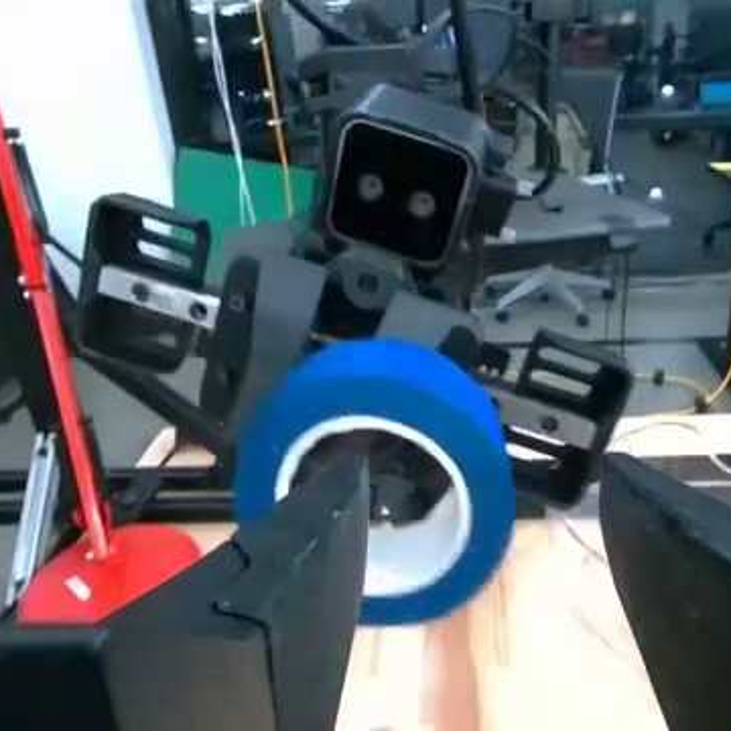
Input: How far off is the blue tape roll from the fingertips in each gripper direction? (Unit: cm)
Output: 2.2 cm left, 0.4 cm up, 3.0 cm forward
